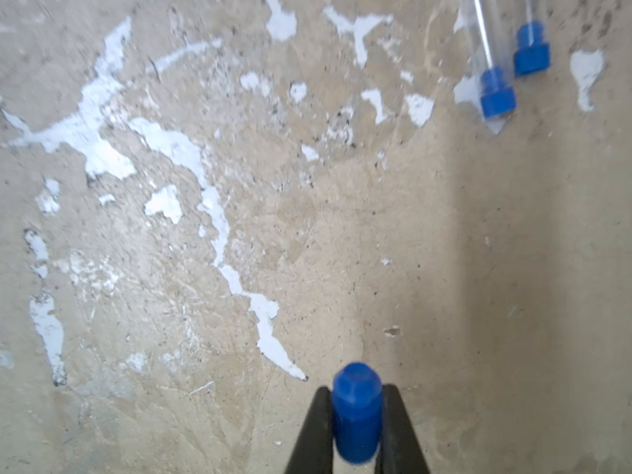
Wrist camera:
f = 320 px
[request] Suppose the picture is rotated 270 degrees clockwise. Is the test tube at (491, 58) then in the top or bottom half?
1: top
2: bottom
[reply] 1: top
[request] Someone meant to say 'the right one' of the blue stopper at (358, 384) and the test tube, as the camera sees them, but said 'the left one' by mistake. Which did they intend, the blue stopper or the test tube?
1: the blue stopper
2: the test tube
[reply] 2: the test tube
